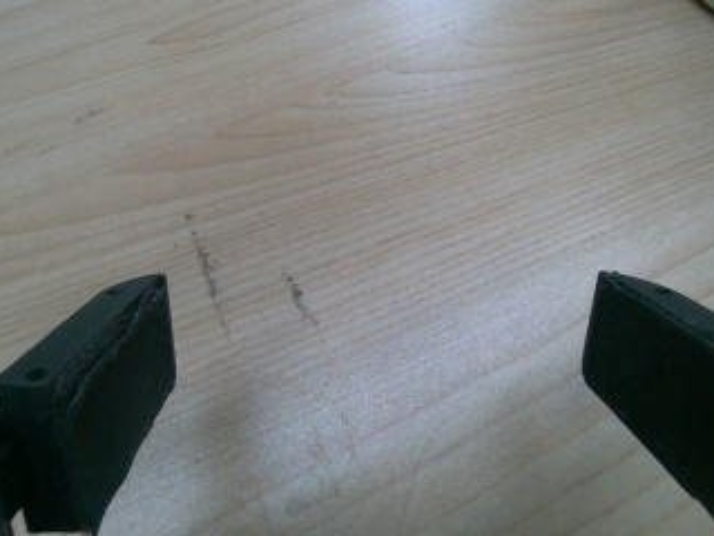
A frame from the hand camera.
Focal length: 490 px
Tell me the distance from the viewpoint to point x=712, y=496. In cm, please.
Depth: 7.2 centimetres.
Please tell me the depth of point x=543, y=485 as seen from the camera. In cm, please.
Roughly 11.2 centimetres.
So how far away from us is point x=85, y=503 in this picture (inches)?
It's roughly 2.5 inches from the lens.
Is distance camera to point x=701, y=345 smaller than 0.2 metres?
Yes.
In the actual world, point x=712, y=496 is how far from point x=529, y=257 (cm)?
They're about 7.5 centimetres apart.
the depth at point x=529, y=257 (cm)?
13.8 centimetres or so.
